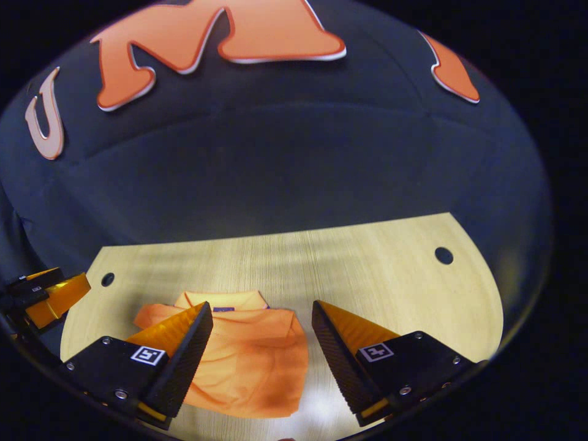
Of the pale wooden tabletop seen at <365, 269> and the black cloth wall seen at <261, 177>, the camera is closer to the black cloth wall.
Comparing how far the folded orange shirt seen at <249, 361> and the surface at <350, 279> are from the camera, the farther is the surface at <350, 279>.
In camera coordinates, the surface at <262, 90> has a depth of seventeen centimetres.
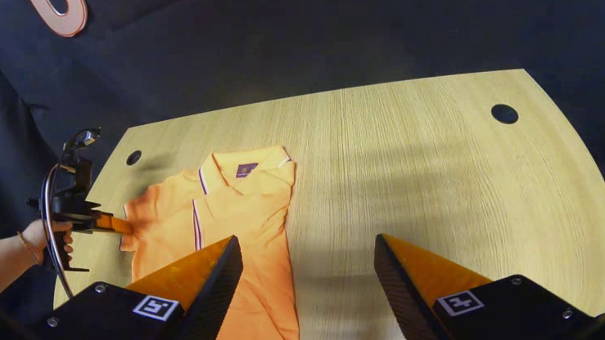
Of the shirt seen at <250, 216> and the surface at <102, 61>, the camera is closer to the shirt seen at <250, 216>.
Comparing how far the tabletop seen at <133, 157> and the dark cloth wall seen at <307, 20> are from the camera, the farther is the tabletop.
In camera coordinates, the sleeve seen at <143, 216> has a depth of forty-four centimetres.
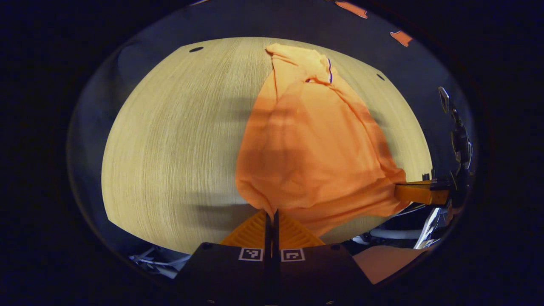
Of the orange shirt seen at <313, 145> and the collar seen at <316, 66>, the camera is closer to the orange shirt.
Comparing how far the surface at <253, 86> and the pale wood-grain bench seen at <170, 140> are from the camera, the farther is the surface at <253, 86>.
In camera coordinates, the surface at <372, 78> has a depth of thirty-seven centimetres.
